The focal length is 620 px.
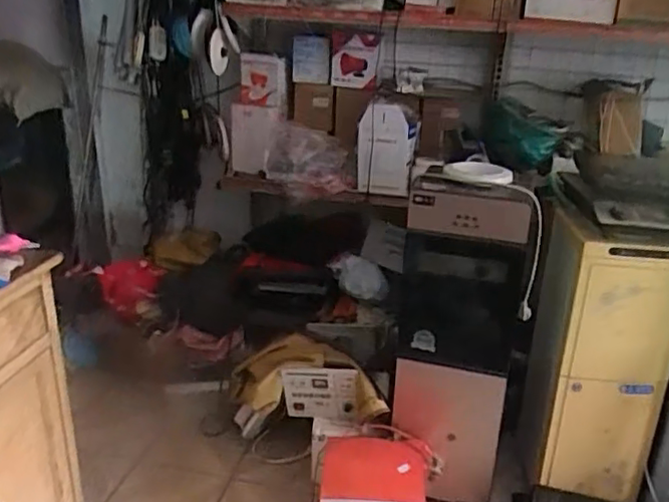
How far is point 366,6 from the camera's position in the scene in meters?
1.25

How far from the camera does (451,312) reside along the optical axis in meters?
1.81

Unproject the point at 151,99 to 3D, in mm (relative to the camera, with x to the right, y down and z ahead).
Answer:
(-606, -504, 2086)

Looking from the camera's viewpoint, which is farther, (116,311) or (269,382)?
(116,311)

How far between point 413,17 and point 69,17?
5.564ft

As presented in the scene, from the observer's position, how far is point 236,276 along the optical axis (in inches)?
76.91

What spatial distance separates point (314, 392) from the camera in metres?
1.67

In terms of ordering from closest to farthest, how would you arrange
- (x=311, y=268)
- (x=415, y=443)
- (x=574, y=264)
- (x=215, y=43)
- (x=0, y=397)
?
(x=0, y=397)
(x=574, y=264)
(x=415, y=443)
(x=215, y=43)
(x=311, y=268)

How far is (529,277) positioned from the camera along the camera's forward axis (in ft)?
4.42

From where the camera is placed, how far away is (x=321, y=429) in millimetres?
1665

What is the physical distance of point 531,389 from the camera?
1.59m

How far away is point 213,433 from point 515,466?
2.860 feet

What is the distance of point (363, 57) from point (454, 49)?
0.721 ft

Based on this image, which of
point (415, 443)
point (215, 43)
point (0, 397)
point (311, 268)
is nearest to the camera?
point (0, 397)

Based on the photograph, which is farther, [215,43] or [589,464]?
[215,43]

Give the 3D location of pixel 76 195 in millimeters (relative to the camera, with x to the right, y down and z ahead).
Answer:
(-932, -204, 2298)

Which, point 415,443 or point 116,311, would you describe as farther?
point 116,311

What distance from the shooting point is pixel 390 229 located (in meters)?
1.82

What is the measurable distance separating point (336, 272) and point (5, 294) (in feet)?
3.13

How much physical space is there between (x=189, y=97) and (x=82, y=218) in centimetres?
70.0

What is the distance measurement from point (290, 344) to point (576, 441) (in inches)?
31.15

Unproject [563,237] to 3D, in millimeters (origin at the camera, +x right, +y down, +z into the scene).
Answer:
(530, -32, 1401)

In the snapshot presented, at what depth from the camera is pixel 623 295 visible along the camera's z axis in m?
1.36
